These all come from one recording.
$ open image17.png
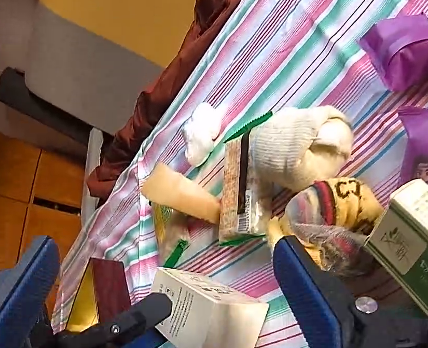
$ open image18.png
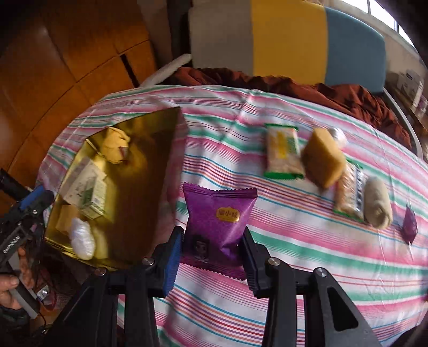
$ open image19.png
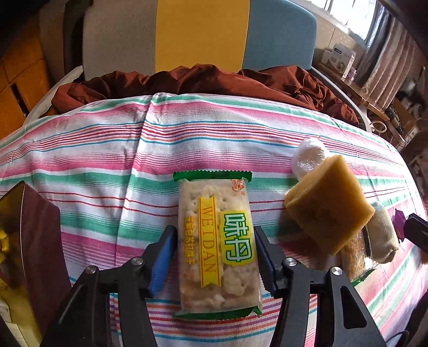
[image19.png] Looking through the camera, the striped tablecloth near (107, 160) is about 141mm away.
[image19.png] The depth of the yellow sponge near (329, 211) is 96mm.
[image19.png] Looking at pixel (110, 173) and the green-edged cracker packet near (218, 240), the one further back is pixel (110, 173).
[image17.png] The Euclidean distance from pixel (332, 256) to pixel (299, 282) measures 66mm.
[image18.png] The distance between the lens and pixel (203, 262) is 100mm.
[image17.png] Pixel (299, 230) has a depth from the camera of 158mm.
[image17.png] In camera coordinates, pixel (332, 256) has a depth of 151mm.
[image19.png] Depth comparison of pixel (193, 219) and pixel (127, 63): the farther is pixel (127, 63).
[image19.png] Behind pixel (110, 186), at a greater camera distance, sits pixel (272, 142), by 52mm.
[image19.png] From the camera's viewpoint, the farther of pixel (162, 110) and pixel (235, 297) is pixel (162, 110).
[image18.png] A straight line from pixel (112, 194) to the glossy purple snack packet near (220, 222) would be 273mm long.
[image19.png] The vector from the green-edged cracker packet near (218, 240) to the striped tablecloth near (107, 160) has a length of 134mm.
